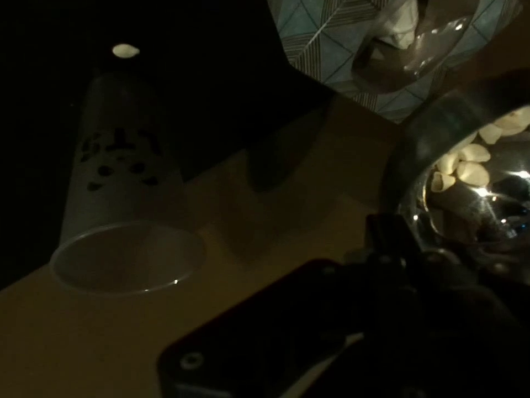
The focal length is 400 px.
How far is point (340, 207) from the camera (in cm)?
39.5
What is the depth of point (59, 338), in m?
0.50
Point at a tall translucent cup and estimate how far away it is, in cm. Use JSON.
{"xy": [129, 250], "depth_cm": 32.1}
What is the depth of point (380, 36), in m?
0.26
